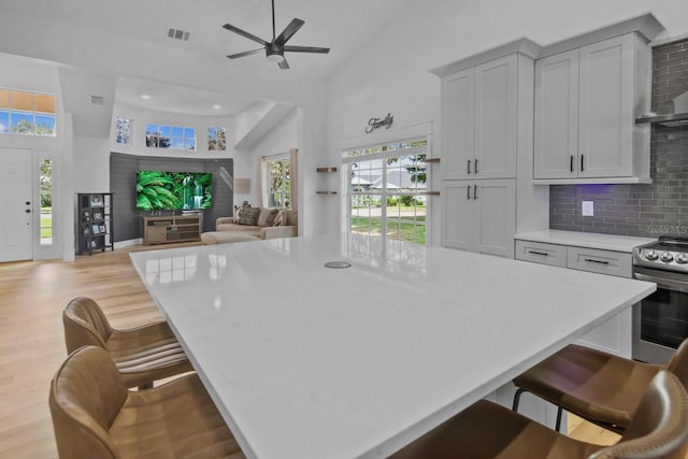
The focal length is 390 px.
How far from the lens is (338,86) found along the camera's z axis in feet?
21.4

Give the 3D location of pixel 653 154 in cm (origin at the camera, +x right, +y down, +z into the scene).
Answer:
(235, -57, 299)

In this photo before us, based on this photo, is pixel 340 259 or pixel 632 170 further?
pixel 632 170

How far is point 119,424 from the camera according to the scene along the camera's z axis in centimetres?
104

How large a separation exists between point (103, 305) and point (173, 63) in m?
3.23

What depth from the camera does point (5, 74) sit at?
671cm

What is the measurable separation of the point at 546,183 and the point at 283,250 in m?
2.34

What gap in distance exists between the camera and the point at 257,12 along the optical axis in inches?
188

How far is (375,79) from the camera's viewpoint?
18.6ft

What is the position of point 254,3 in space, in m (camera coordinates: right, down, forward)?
(-1.05, -2.64, 4.61)

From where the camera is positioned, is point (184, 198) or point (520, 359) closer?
point (520, 359)

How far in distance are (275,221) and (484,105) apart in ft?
16.7

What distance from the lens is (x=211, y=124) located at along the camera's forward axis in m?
10.1

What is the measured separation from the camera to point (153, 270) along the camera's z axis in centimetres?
176

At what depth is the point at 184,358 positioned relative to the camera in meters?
1.43

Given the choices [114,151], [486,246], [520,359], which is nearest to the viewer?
[520,359]

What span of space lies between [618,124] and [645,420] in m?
2.82

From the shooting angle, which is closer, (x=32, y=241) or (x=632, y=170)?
(x=632, y=170)

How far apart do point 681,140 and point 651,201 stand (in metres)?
0.47

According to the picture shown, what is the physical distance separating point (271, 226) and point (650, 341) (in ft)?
21.1

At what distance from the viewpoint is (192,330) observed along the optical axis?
39.4 inches

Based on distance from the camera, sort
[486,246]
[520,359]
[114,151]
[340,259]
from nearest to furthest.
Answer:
[520,359] < [340,259] < [486,246] < [114,151]

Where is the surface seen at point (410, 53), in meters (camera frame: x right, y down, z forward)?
(0.85, -2.28, 5.09)
